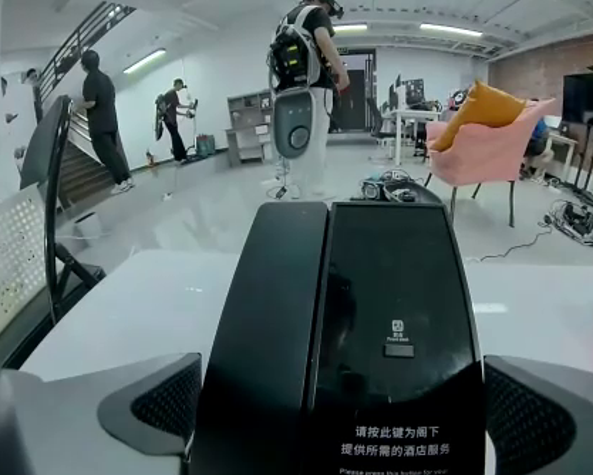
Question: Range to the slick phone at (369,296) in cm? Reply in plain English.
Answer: The image puts the slick phone at (369,296) at a depth of 9.1 cm.

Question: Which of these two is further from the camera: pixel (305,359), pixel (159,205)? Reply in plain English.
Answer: For pixel (305,359) versus pixel (159,205), the deeper object is pixel (159,205).

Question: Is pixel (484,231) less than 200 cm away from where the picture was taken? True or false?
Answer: True

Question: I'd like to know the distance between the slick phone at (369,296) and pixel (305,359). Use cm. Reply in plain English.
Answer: The slick phone at (369,296) and pixel (305,359) are 3.9 cm apart.

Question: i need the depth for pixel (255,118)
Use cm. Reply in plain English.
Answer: The camera is separated from pixel (255,118) by 371.6 cm.

